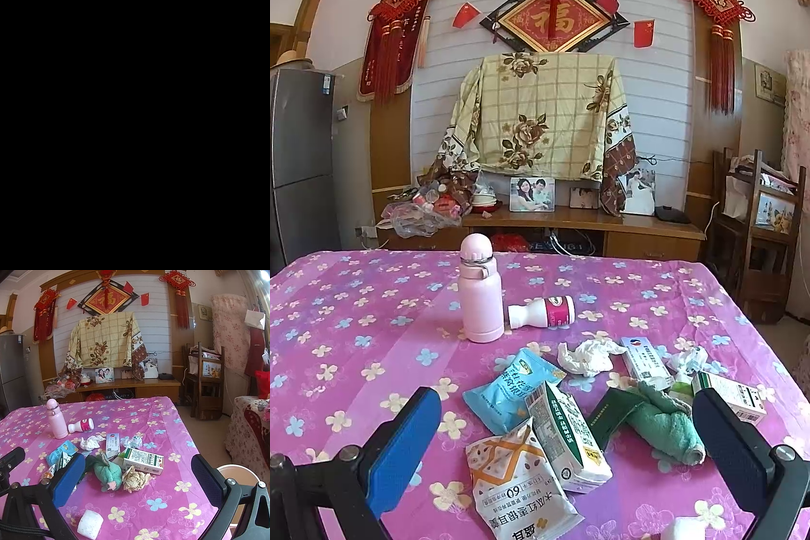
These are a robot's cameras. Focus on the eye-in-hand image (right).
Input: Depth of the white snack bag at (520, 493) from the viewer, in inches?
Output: Close to 8.7 inches.
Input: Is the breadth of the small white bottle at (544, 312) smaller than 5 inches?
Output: Yes.
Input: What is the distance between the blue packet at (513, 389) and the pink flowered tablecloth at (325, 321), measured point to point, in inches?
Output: Straight line: 18.2 inches.
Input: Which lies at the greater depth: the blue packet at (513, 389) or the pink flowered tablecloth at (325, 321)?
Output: The pink flowered tablecloth is the more distant one.
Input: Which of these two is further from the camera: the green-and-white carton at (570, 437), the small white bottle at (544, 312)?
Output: I think the small white bottle.
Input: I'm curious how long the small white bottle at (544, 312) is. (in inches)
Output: Roughly 4.4 inches at its longest.
